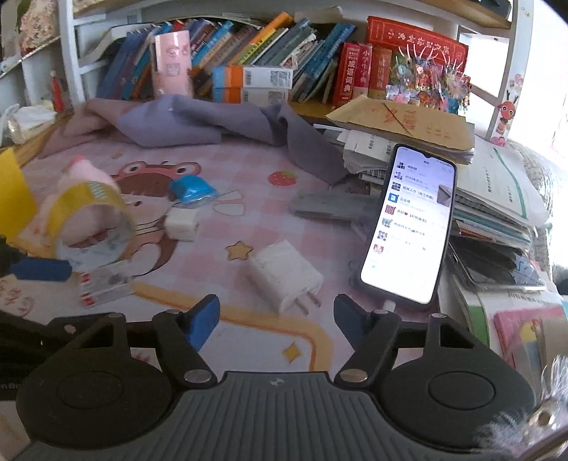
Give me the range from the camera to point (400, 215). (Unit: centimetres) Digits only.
22.4
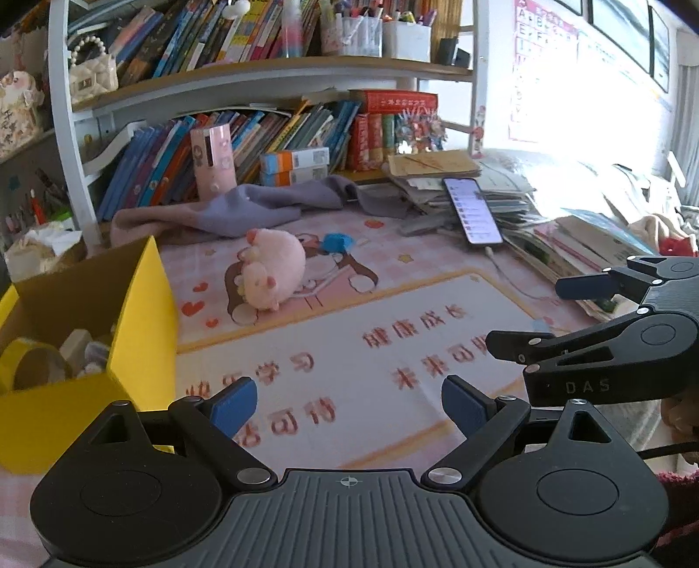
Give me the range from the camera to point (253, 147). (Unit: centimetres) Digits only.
65.1
